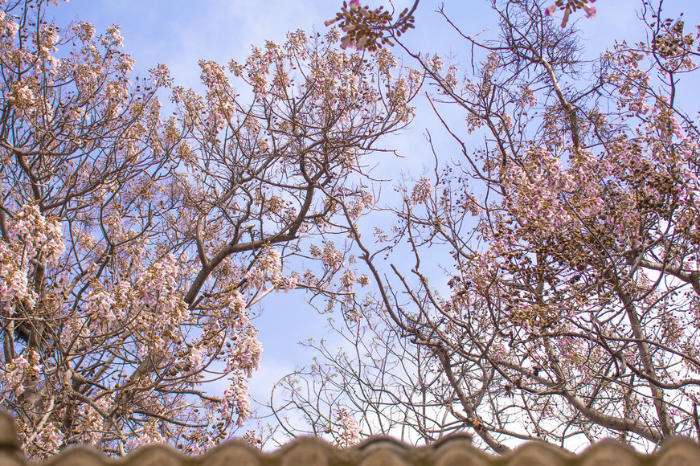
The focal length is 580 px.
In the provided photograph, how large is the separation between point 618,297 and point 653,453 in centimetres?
438

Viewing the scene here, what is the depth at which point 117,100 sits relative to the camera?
31.6 ft

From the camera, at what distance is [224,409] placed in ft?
22.5

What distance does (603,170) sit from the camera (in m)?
6.74

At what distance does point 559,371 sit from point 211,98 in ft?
23.3

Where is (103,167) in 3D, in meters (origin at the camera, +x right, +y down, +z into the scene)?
(-3.97, -1.06, 9.51)

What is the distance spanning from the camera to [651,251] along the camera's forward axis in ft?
20.0

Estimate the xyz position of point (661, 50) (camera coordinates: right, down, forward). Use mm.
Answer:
(3567, -2092, 6534)

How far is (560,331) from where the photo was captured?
6012mm

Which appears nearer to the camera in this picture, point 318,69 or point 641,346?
point 641,346

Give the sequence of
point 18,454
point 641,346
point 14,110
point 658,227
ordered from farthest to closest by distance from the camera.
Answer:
point 14,110
point 641,346
point 658,227
point 18,454

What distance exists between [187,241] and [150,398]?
3.24m

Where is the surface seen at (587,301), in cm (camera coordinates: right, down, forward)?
(236, 68, 572)

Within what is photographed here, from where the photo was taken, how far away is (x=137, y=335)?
687 centimetres

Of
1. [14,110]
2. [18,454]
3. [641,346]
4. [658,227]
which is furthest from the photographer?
[14,110]

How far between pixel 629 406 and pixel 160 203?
7992 mm

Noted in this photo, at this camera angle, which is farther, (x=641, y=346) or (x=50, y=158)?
(x=50, y=158)

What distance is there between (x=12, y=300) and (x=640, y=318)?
723cm

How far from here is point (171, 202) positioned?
10.6 m

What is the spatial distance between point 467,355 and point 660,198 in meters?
2.51

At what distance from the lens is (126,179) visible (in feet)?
32.4

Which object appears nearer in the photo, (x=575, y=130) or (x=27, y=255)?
(x=27, y=255)

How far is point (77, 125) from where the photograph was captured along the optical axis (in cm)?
914
